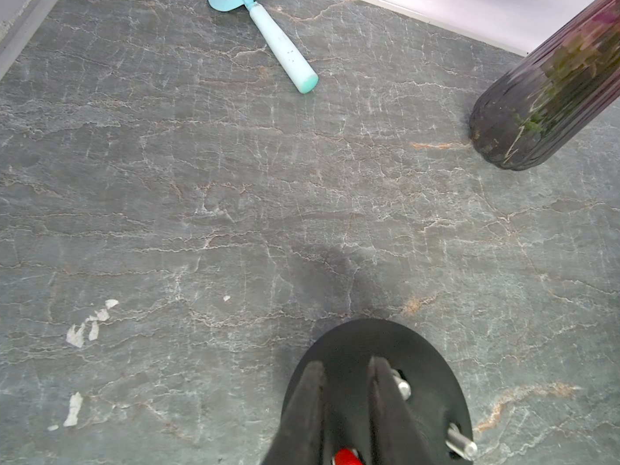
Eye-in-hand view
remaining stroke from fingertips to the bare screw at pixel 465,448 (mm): 15
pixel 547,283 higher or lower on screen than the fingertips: higher
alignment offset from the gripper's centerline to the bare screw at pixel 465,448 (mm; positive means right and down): (58, 69)
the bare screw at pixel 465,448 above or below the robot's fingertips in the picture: below
